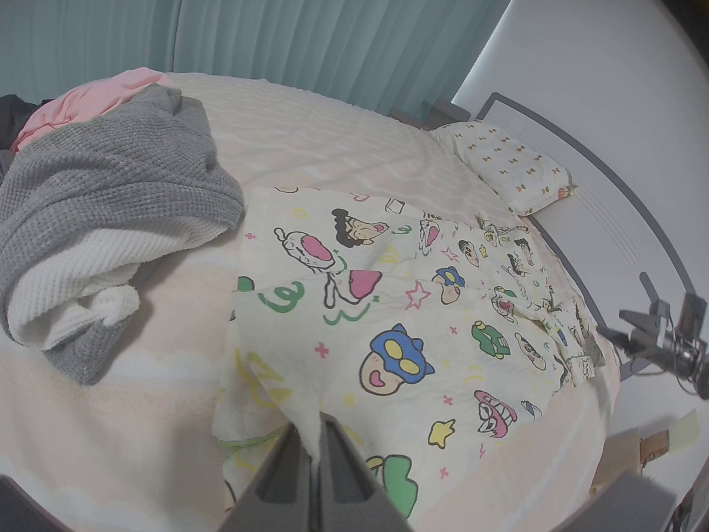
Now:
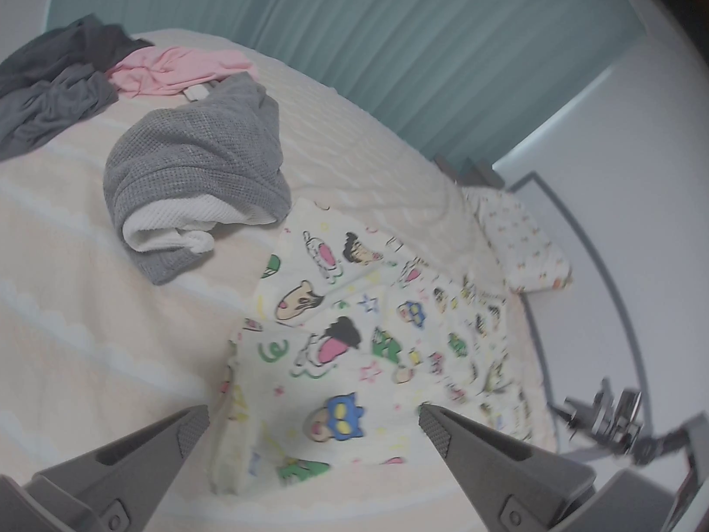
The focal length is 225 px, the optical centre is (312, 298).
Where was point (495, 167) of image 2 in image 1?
[454, 101]
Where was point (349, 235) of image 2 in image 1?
[336, 212]
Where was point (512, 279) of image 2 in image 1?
[517, 204]
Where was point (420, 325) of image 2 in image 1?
[463, 292]
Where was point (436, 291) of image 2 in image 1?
[462, 244]
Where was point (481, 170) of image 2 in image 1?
[442, 109]
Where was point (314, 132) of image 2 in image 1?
[254, 120]
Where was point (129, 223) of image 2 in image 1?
[10, 318]
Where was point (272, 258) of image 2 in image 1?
[241, 282]
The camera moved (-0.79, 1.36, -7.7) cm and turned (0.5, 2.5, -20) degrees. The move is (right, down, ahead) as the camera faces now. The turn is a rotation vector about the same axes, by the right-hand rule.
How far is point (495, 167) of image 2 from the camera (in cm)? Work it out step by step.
Same point in image 1: (454, 101)
Lens distortion: too large to triangulate
Depth ≈ 117.5 cm
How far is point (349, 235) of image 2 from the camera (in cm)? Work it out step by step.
Same point in image 1: (336, 212)
Lens distortion: small
Without the rotation = (336, 212) rotated by (-0.5, -2.5, 20) degrees = (354, 226)
Disparity in y = 226 - 235 = -9 px, too small to triangulate
Depth ≈ 28.4 cm
